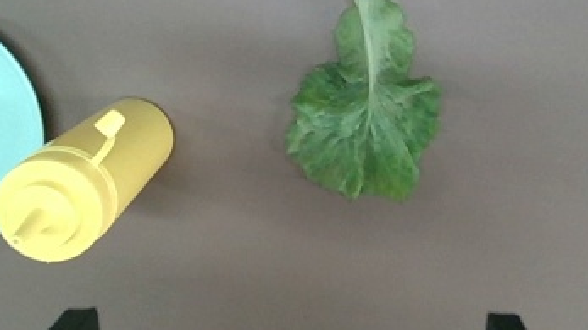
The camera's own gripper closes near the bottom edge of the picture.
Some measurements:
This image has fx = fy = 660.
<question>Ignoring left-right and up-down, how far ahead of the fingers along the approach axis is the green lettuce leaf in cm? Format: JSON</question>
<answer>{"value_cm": 34.9}</answer>
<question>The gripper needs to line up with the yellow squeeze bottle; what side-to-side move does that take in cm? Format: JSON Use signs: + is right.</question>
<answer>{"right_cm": -14.0}</answer>
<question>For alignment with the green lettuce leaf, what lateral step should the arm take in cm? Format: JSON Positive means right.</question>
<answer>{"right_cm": 2.7}</answer>
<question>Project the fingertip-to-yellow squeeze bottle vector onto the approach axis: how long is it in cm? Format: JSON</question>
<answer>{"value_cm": 19.2}</answer>
